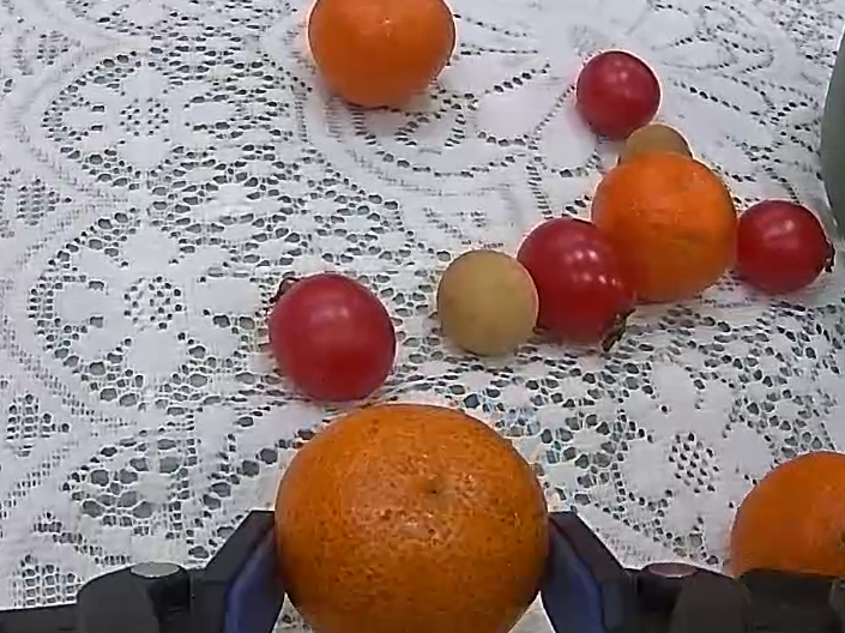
If you read the image row by row starting at the bottom edge, which of the large orange at pixel x=414, y=524 or the red fruit at pixel x=333, y=339 comes up first?
Answer:
the large orange
Rebuilding this photo as paper cutout layers, should the red fruit at pixel x=333, y=339 be placed in front of the large orange at pixel x=414, y=524?
Answer:
no
